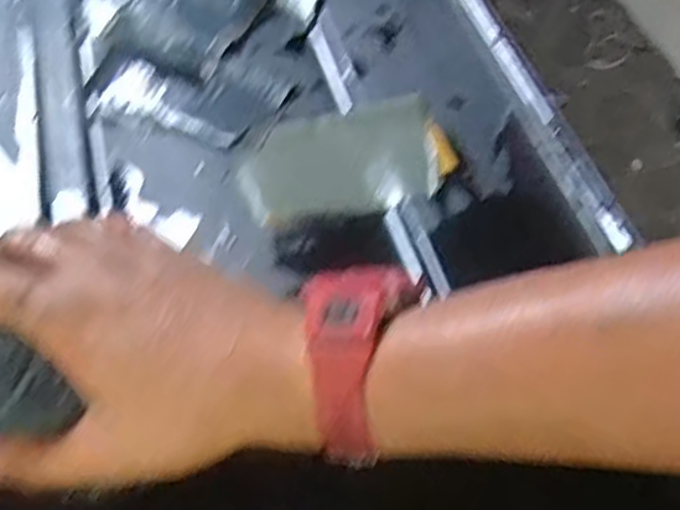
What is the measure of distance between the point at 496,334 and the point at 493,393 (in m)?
0.022

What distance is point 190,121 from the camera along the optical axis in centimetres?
47.7

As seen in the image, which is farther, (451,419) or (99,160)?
(99,160)

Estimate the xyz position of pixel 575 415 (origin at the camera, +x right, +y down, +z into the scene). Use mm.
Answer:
(84, 57, 285)

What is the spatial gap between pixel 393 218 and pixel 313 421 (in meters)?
0.147

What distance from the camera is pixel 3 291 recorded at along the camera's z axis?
1.081 feet

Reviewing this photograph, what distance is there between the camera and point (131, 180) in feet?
1.476

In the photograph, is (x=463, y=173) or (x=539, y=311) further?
(x=463, y=173)

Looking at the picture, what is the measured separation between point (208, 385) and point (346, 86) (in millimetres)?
241

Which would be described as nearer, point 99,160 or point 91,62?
point 99,160

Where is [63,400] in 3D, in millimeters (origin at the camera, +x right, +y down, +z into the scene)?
(-114, 60, 327)

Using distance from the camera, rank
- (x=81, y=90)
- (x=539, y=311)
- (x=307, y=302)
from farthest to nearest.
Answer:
(x=81, y=90)
(x=307, y=302)
(x=539, y=311)

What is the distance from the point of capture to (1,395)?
1.071 feet

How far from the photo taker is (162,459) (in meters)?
0.325

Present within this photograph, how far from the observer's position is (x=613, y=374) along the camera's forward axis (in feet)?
0.908

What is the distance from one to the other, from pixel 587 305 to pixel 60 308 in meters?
0.209

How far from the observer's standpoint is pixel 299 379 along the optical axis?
1.046 ft

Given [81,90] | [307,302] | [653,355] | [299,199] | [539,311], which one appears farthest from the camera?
[81,90]

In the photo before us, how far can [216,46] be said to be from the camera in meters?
0.504

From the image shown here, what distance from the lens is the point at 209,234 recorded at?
0.427m

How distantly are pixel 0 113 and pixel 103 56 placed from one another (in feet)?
0.237

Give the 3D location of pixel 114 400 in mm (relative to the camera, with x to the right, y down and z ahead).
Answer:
(-92, 60, 325)

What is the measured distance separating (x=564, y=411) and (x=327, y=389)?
91mm
